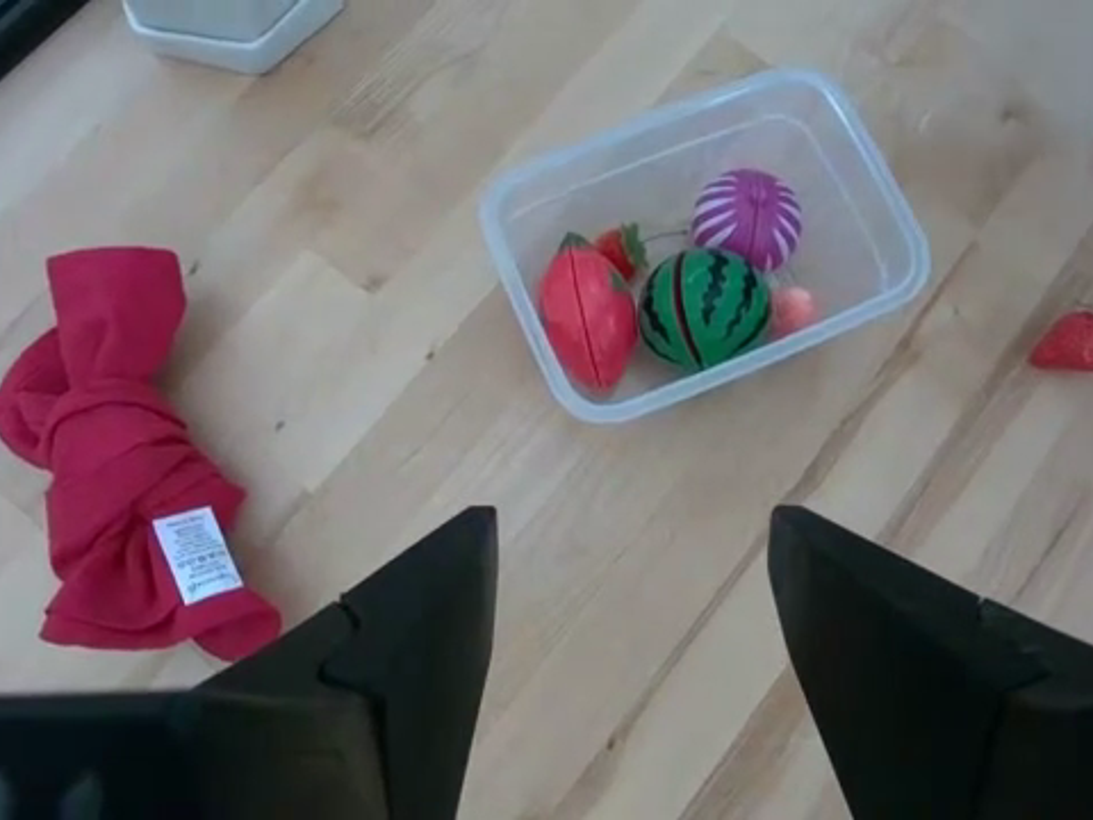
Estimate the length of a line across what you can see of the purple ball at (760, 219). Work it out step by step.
Real span ≈ 5.3 cm
Edge pixels: (700, 196), (799, 235)
Span in pixels = √((799 - 700)² + (235 - 196)²) = 106 px
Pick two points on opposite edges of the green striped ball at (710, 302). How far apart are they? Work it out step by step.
Real span ≈ 6.0 cm
Edge pixels: (643, 336), (762, 277)
Span in pixels = √((762 - 643)² + (336 - 277)²) = 133 px
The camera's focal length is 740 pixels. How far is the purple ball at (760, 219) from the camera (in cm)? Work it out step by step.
Depth = focal length × real span / span in pixels = 740 × 5.3 / 106 = 37.0 cm
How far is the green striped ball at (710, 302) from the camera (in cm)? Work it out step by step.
Depth = focal length × real span / span in pixels = 740 × 6.0 / 133 = 33.4 cm
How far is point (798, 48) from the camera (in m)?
0.43
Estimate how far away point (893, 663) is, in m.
0.07
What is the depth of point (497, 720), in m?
0.35
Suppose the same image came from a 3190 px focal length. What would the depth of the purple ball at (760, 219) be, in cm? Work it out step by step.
Depth = focal length × real span / span in pixels = 3190 × 5.3 / 106 = 159.5 cm
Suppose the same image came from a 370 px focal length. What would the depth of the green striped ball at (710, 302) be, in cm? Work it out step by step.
Depth = focal length × real span / span in pixels = 370 × 6.0 / 133 = 16.7 cm
